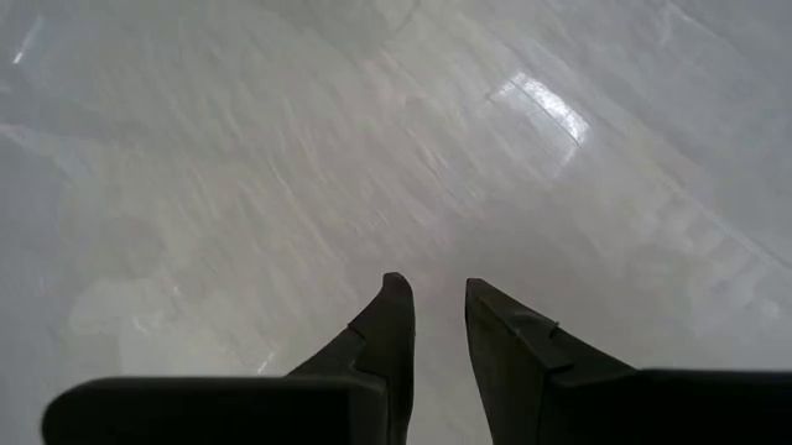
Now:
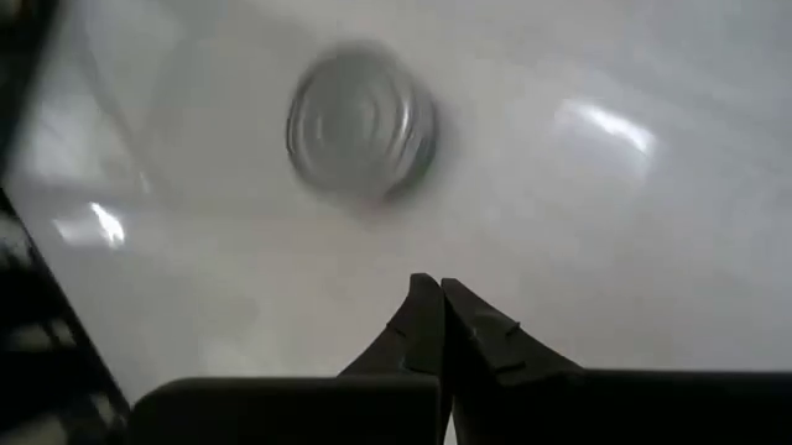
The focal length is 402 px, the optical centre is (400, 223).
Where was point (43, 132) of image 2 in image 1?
out of view
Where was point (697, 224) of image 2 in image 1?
hidden
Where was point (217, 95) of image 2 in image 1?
[118, 57]
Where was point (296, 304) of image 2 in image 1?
[199, 367]
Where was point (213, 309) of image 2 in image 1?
[87, 345]
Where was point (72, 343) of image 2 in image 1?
out of view
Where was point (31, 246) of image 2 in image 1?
out of view
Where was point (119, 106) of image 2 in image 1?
out of view
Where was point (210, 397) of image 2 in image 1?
on the gripper
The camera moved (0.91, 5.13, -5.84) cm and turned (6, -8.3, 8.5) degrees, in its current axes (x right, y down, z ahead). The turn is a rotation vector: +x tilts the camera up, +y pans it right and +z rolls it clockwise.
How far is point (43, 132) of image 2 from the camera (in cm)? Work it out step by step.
In image 1: out of view, so can't triangulate
Depth ≈ 40.4 cm
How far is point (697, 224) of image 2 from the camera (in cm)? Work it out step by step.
In image 1: hidden, so can't triangulate
Depth ≈ 16.4 cm
